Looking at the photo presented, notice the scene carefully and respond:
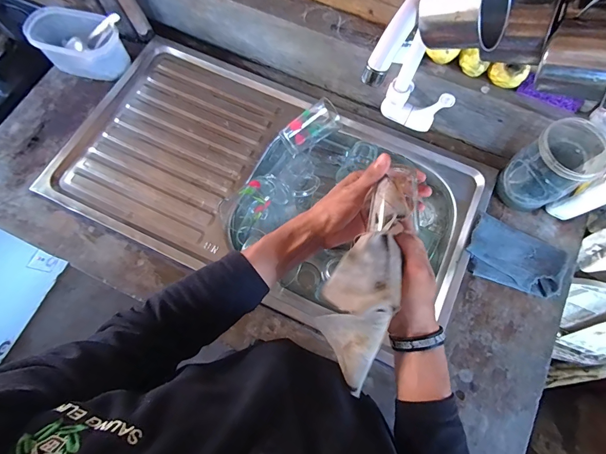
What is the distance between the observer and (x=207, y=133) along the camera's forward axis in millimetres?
698

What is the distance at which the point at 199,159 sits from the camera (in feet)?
2.234

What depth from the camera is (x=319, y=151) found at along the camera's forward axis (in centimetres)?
74.1

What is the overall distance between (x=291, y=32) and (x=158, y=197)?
1.274 feet

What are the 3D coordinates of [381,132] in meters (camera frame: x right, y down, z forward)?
(0.154, -0.184, 0.690)

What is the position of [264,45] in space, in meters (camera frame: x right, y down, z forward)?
(-0.075, -0.357, 0.704)

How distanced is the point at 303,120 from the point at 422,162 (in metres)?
0.239

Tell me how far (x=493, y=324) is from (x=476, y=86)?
1.292ft

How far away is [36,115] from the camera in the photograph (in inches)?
28.44

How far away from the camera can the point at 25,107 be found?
0.730 metres

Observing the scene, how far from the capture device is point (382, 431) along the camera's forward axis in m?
0.365

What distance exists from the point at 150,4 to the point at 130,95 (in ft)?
0.646

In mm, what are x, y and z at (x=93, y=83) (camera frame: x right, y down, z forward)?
(-425, -292, 740)

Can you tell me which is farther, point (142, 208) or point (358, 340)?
point (142, 208)

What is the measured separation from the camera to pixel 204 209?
645 millimetres

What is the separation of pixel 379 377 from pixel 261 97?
566 millimetres

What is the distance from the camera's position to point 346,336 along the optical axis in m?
0.389

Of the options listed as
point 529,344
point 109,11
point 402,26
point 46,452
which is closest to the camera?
point 46,452

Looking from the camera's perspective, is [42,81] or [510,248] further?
[42,81]

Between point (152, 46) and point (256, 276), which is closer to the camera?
point (256, 276)

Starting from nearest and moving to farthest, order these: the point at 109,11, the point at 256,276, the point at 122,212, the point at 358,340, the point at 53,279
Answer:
the point at 358,340 < the point at 256,276 < the point at 122,212 < the point at 109,11 < the point at 53,279

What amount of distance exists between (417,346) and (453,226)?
32.5cm

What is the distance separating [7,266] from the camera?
49.22 inches
